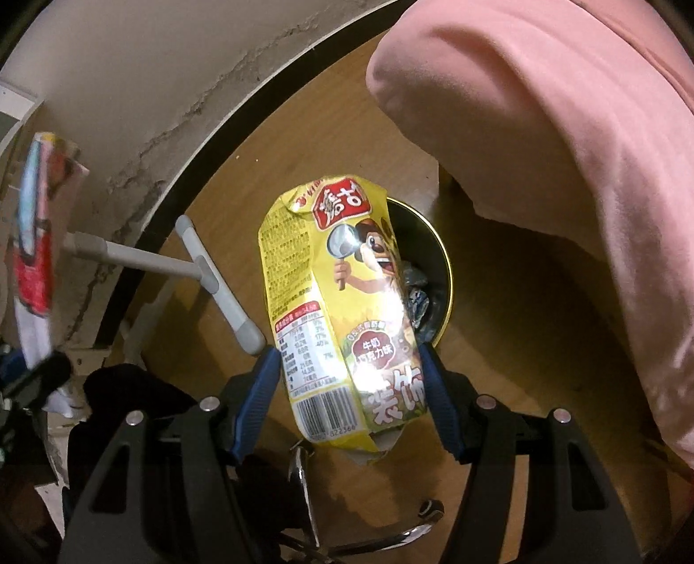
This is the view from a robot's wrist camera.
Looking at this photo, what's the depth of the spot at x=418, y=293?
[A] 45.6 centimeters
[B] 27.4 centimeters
[A]
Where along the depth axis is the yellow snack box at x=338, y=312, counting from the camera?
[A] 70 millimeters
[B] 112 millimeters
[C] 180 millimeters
[B]
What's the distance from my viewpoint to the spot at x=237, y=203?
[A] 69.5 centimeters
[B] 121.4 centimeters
[A]
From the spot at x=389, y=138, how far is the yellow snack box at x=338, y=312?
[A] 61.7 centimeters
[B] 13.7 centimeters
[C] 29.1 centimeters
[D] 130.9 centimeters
[A]
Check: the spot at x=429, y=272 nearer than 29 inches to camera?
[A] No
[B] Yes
[B]
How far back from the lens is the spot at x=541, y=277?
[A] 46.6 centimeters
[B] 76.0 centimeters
[A]
